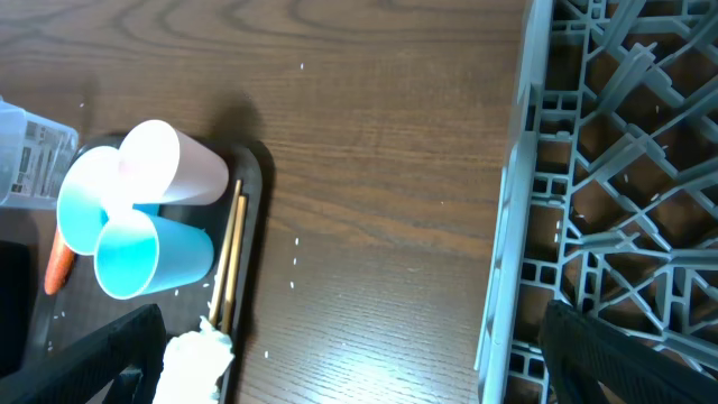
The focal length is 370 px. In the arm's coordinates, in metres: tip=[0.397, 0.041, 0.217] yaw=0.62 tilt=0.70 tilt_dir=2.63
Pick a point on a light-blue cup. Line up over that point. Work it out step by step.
Light-blue cup: at (130, 267)
Where the gripper would land: (447, 292)
Gap right in the picture ≈ -0.285 m
Gap up in the picture ≈ 0.018 m
Picture right, in the arm's axes = (cos(yaw), sin(yaw)) = (cos(0.62), sin(0.62)) = (0.814, 0.581)
Picture up, in the arm's axes = (-sin(yaw), cos(yaw)) = (-0.581, 0.814)
Move = gap right × picture right + gap up × picture up = -0.285 × (0.814, 0.581) + 0.018 × (-0.581, 0.814) = (-0.242, -0.151) m
New position = tip + move = (0.397, 0.041) + (-0.242, -0.151) = (0.155, -0.110) m
Length of the move = √((-0.242)² + (-0.151)²) = 0.285 m
Lined up already (within 0.02 m)? 0.285 ≥ 0.02, so no
